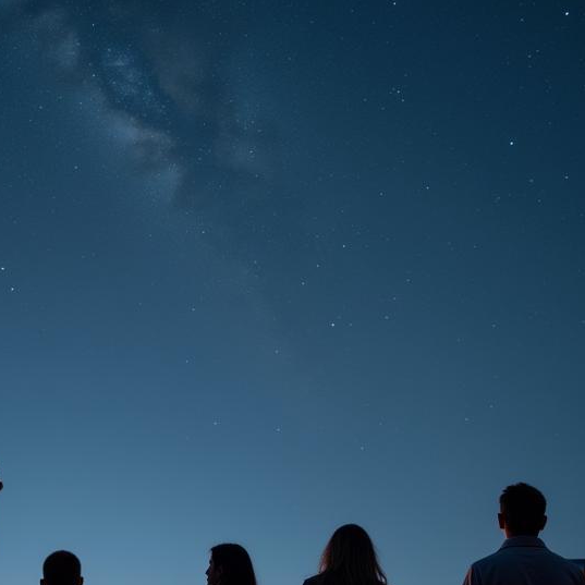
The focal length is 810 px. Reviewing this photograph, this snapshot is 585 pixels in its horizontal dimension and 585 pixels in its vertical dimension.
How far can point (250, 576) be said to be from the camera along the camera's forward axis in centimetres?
479

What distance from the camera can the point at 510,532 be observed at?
15.0ft

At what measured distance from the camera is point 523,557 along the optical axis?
14.3 ft

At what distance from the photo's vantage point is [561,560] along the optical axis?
4.42 metres
